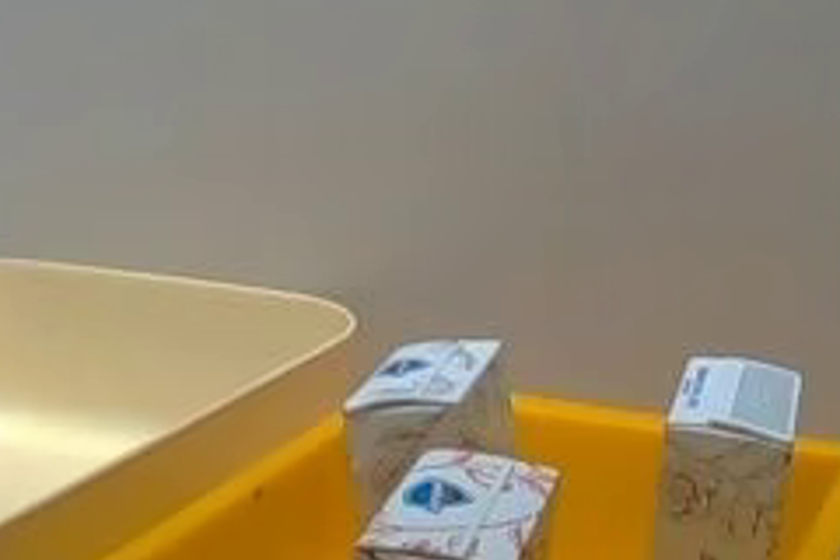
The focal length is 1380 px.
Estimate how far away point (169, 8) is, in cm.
55.4
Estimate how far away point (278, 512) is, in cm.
42.3
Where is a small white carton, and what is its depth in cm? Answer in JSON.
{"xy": [726, 474], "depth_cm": 37.1}
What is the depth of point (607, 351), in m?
0.54
